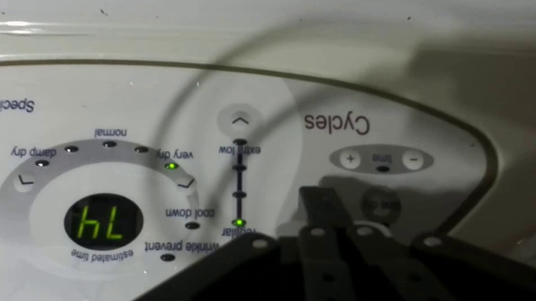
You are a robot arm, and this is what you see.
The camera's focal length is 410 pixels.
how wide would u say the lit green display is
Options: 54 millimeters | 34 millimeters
34 millimeters
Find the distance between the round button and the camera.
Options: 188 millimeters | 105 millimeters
188 millimeters
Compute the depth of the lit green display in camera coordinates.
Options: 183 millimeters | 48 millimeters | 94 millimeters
183 millimeters
